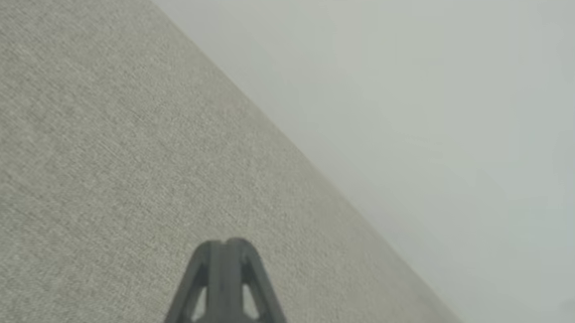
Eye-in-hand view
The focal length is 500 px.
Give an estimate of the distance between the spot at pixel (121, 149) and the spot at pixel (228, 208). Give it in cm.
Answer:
around 7.5 centimetres
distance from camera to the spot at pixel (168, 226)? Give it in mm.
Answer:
around 240 millimetres
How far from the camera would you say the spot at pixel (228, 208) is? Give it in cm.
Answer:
around 29.2 centimetres
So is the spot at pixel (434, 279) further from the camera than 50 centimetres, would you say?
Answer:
yes
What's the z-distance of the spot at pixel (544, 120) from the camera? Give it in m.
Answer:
around 0.649 metres
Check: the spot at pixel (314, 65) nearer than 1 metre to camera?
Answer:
yes
